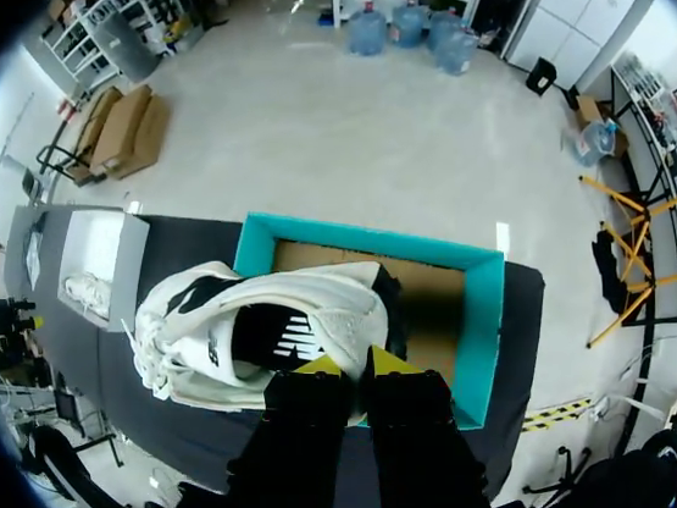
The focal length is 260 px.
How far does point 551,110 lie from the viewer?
1482 mm

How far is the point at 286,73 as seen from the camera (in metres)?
1.644

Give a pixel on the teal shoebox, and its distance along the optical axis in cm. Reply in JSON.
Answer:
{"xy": [481, 320], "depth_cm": 38.2}

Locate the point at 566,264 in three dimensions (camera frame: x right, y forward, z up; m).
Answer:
(1.490, 1.205, -0.067)

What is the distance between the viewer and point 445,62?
1.525 m

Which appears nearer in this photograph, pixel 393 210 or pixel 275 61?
pixel 393 210

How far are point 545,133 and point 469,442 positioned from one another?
7.304 ft

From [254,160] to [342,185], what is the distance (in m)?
0.583

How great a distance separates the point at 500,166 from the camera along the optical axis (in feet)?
4.487

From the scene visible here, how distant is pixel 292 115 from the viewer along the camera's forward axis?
60.16 inches

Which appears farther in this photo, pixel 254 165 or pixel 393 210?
pixel 254 165

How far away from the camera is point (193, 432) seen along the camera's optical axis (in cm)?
44.9

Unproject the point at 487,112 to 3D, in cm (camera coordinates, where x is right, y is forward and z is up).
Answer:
(107.6, 146.9, 105.4)

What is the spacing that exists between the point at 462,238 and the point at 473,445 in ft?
3.577

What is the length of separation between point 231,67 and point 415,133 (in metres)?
1.754

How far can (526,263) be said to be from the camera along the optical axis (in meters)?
1.231

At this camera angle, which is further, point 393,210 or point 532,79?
point 532,79

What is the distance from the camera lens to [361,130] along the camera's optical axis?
1.466 meters

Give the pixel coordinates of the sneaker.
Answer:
(254, 327)
